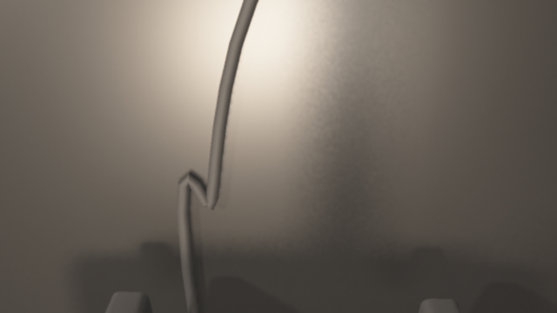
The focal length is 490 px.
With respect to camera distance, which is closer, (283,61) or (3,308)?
(283,61)

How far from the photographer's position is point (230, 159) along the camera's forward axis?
0.131 meters

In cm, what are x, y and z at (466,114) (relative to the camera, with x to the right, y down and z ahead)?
(4.8, -1.1, 12.5)

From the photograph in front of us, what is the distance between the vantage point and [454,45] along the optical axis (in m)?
0.119

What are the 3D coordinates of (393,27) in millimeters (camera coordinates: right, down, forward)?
(28, -31, 117)

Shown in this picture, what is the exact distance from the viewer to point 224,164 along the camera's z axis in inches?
5.18

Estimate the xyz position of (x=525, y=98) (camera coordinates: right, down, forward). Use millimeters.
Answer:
(63, -15, 124)

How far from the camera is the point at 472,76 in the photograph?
122 millimetres

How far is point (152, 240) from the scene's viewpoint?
141 mm

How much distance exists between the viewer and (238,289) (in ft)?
0.482

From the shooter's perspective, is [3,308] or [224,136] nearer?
[224,136]

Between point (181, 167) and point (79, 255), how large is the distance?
0.141 feet

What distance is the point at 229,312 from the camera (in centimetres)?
15.0

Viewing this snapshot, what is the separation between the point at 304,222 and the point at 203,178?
0.031 meters

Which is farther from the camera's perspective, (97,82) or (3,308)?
(3,308)

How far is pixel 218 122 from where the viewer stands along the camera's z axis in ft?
0.405

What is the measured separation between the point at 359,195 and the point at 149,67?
0.065m

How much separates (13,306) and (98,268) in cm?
3.2

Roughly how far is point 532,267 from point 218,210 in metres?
0.093

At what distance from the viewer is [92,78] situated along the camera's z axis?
0.123m
